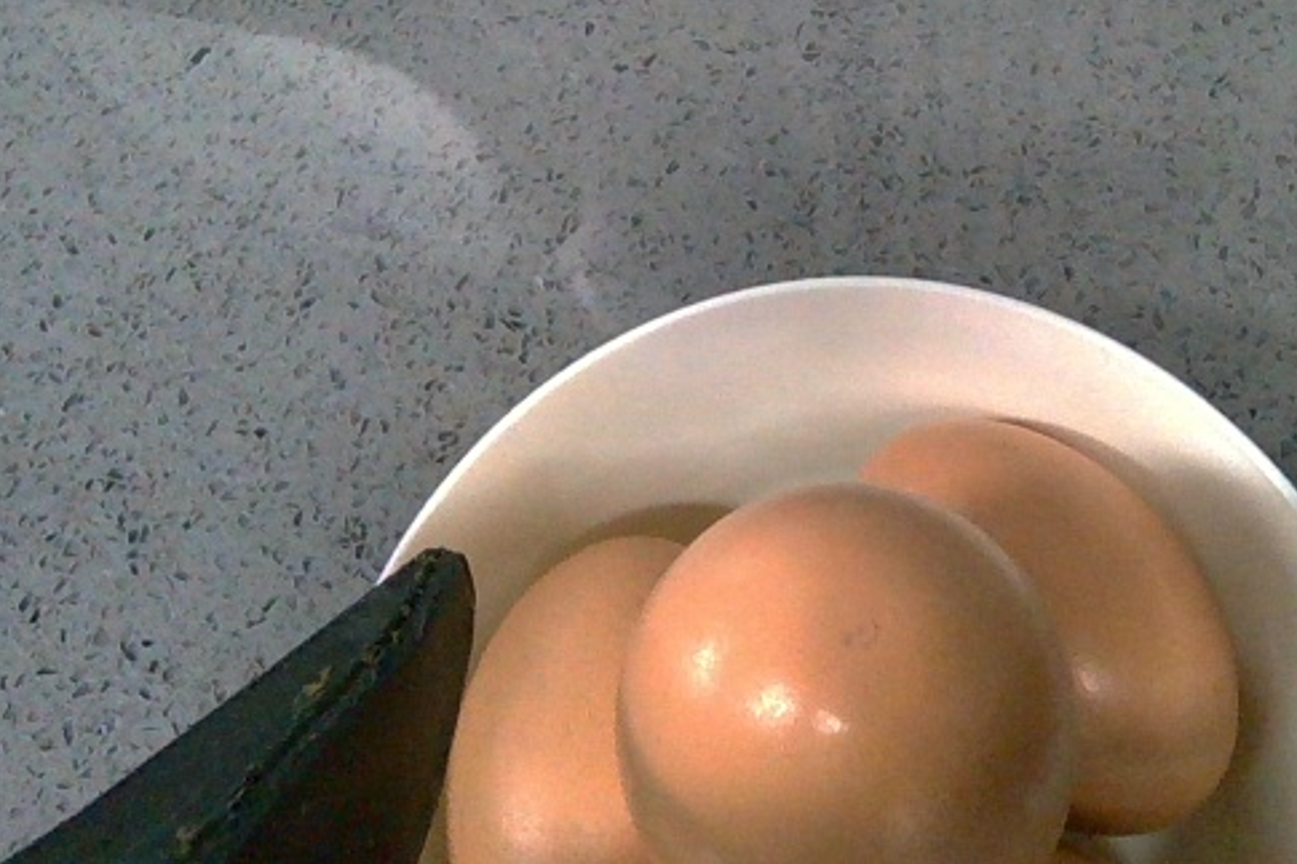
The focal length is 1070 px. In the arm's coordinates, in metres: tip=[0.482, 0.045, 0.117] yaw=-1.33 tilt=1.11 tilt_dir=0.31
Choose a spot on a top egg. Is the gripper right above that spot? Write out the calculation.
Top egg: pixel (843, 731)
Spot straight below the gripper: (886, 580)
Gap right in the picture ≈ -0.002 m
Gap up in the picture ≈ -0.017 m
Picture right, in the arm's axes = (cos(yaw), sin(yaw)) = (cos(-1.33), sin(-1.33)) = (0.238, -0.971)
Picture up, in the arm's axes = (-sin(yaw), cos(yaw)) = (0.971, 0.238)
Move = gap right · picture right + gap up · picture up = -0.002 · (0.238, -0.971) + (-0.017) · (0.971, 0.238) = (-0.017, -0.002) m
Target = tip + move = (0.482, 0.045) + (-0.017, -0.002) = (0.465, 0.043) m
Distance to move = √((-0.017)² + (-0.002)²) = 0.017 m
Lined up (within 0.02 m)? 0.017 < 0.02, so yes
